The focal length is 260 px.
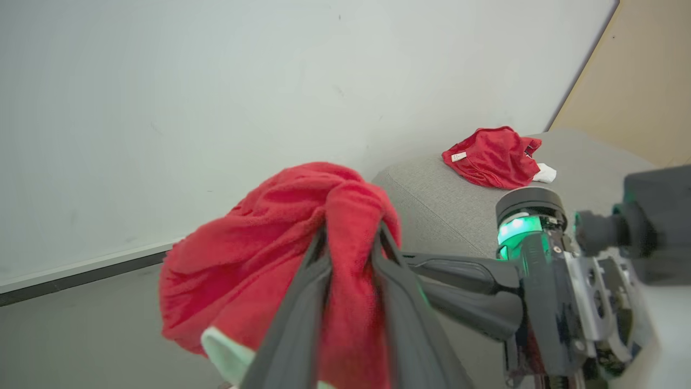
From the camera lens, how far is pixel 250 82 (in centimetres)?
58.3

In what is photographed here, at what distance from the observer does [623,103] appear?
103.8 centimetres

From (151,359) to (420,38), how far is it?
1.036 meters

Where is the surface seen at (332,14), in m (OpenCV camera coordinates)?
(-0.030, -0.435, 0.584)

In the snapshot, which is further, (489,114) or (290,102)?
(489,114)

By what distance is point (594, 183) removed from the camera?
59.1 cm

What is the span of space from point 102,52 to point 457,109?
3.372ft

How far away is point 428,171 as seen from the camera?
1.993ft

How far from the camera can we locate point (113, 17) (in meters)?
0.410

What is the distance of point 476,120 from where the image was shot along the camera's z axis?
1.106 metres

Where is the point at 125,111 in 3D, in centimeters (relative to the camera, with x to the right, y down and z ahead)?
(-42.6, -18.5, 49.2)

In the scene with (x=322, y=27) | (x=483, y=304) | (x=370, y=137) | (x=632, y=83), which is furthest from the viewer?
(x=632, y=83)

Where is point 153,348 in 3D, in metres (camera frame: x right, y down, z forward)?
(-0.418, 0.308, 0.552)

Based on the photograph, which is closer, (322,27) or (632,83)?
(322,27)

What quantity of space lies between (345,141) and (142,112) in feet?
1.674

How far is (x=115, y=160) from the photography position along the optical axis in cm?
52.9

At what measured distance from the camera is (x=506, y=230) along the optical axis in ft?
0.606

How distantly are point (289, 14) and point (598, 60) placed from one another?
1.415 metres

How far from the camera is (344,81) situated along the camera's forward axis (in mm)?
696

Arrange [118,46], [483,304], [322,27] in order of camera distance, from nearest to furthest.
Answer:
[483,304]
[118,46]
[322,27]

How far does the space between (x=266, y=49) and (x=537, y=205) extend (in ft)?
1.946

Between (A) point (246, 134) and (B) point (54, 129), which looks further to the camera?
(A) point (246, 134)

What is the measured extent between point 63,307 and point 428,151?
1.202 meters
